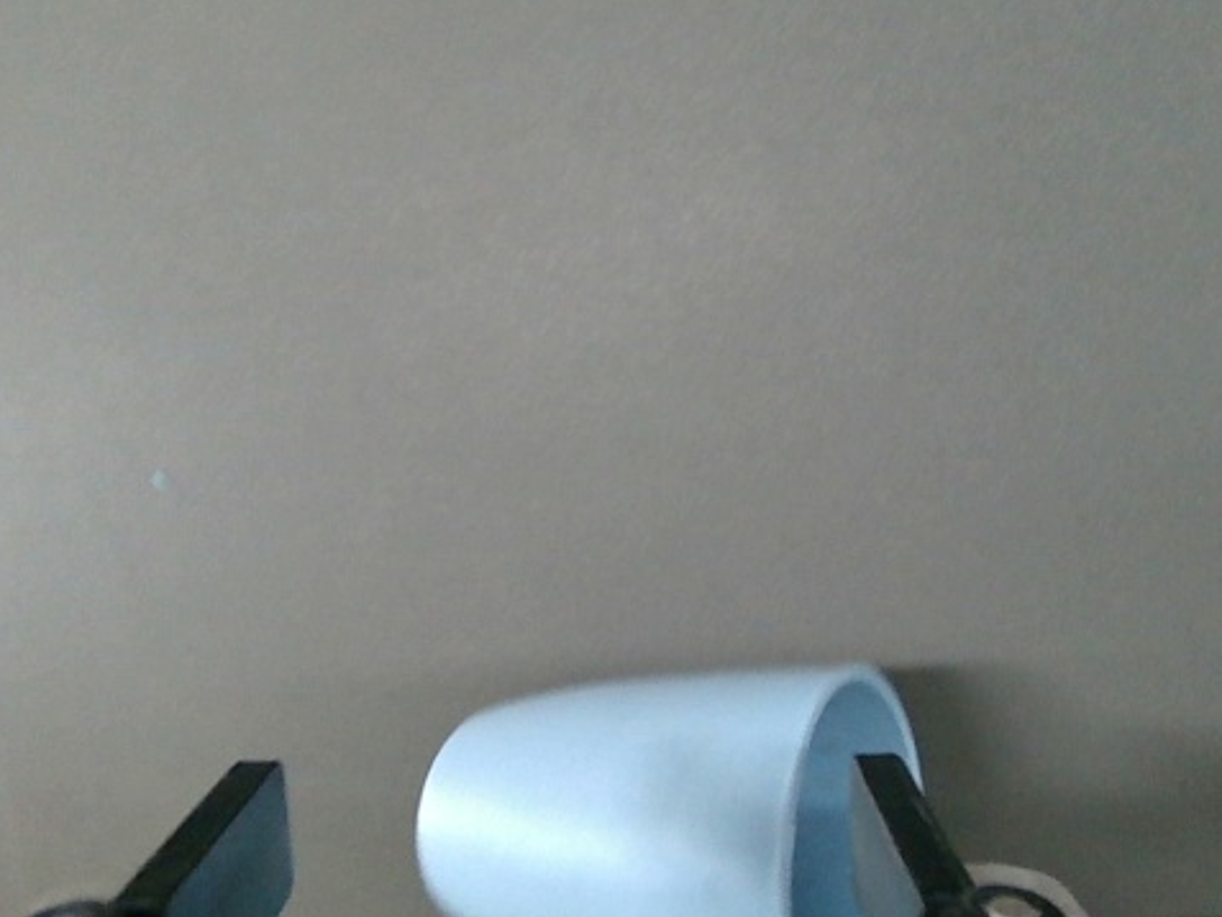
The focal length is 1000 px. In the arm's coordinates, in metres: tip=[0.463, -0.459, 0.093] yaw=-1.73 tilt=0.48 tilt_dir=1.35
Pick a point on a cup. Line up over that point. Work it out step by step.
Cup: pixel (628, 849)
Going straight down, the gripper lands at: (678, 744)
Error right in the image ≈ -0.005 m
Error up in the image ≈ -0.018 m
Image right, in the arm's axes = (cos(yaw), sin(yaw)) = (cos(-1.73), sin(-1.73)) = (-0.159, -0.987)
Image up, in the arm's axes = (-sin(yaw), cos(yaw)) = (0.987, -0.159)
Move = error right × image right + error up × image up = -0.005 × (-0.159, -0.987) + (-0.018) × (0.987, -0.159) = (-0.017, 0.008) m
New position = tip + move = (0.463, -0.459) + (-0.017, 0.008) = (0.446, -0.451) m
Length of the move = √((-0.017)² + 0.008²) = 0.019 m
Already lined up (within 0.02 m)? 0.019 < 0.02, so yes
